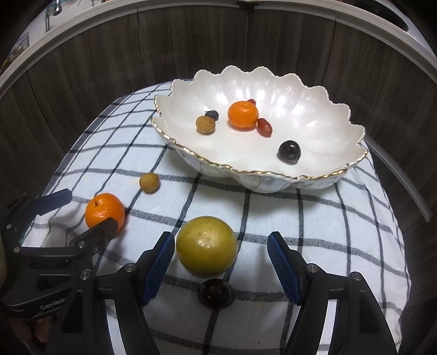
Say which is more distant from the camera: the yellow-green fruit at pixel x=206, y=245 or the brown round fruit at pixel x=205, y=125.
Options: the brown round fruit | the yellow-green fruit
the brown round fruit
Would you say the point at x=217, y=196 is behind the red grape at pixel x=264, y=127, depth-wise, from the camera's view?
Options: Yes | No
No
I want the one farther from the camera, the point at x=237, y=299 or the point at x=128, y=78.
Options: the point at x=237, y=299 | the point at x=128, y=78
the point at x=128, y=78
From this vantage point, how far off is the dark round fruit at pixel x=215, y=294?
Options: 50mm | 102mm
102mm
